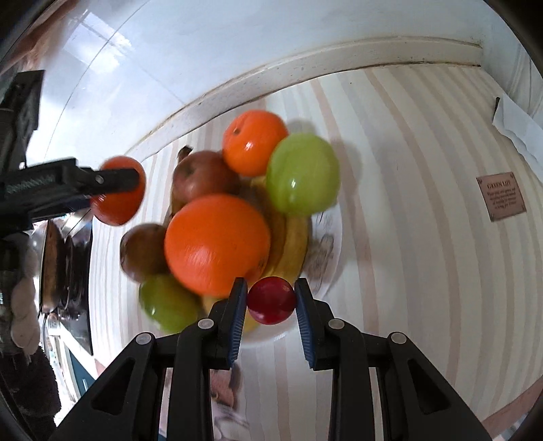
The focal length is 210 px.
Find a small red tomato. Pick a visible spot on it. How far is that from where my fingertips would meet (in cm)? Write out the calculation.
Where the fingertips would meet: pixel (271, 288), depth ≈ 12.9 cm
Small red tomato: pixel (272, 297), depth ≈ 10.2 cm
Forward = object depth - fingertip depth = 10.2 - 12.9 = -2.7 cm
Right of the fingertips ≈ 0.0 cm
Down from the fingertips ≈ -0.3 cm
Distance = sqrt(forward^2 + right^2 + down^2) = sqrt((-2.7)^2 + 0.0^2 + (-0.3)^2) = 2.7 cm
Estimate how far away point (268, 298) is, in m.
0.10
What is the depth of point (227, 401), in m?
0.18
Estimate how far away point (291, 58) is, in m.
0.22
